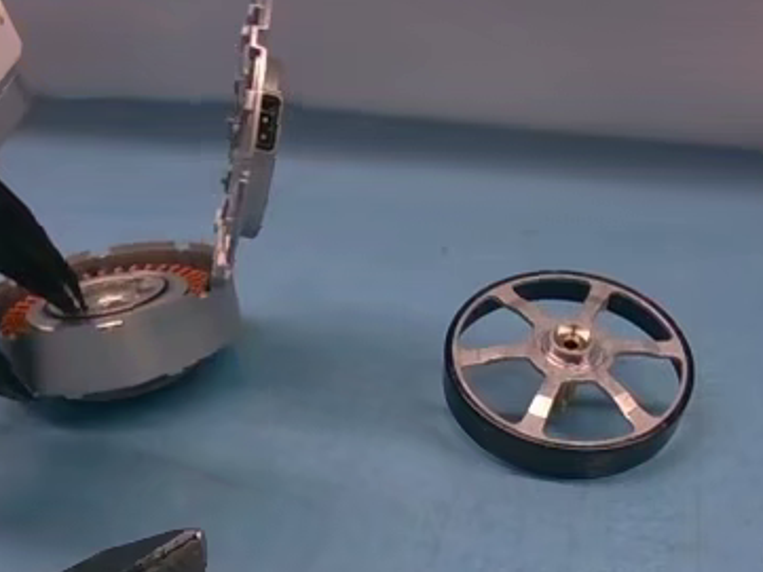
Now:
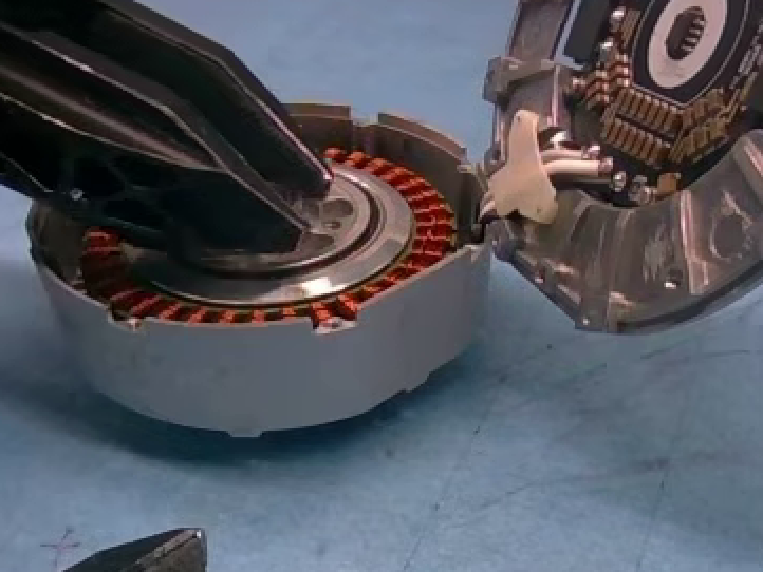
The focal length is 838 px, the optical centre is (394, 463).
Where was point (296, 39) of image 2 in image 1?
hidden
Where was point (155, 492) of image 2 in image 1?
out of view
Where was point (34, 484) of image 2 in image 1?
out of view
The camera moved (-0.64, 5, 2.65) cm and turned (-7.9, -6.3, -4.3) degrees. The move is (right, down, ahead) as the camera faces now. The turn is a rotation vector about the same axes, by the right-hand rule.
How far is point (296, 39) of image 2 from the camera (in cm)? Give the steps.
Match in image 1: hidden, so can't triangulate
Estimated depth ≈ 35.8 cm
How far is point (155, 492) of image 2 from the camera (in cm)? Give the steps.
Match in image 1: out of view, so can't triangulate
Estimated depth ≈ 16.6 cm
